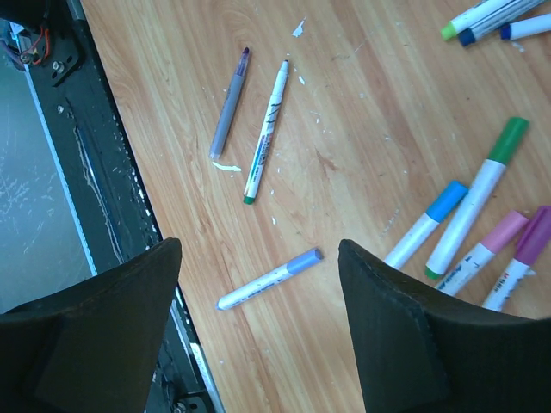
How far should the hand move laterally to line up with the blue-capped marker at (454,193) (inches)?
right: 5.2 inches
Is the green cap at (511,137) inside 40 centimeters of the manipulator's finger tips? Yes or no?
yes
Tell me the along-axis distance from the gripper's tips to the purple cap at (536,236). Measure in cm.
4.1 centimeters
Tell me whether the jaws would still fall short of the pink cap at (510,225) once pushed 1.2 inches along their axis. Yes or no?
yes
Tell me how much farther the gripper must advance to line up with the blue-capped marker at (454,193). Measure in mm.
75 millimeters
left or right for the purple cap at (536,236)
right
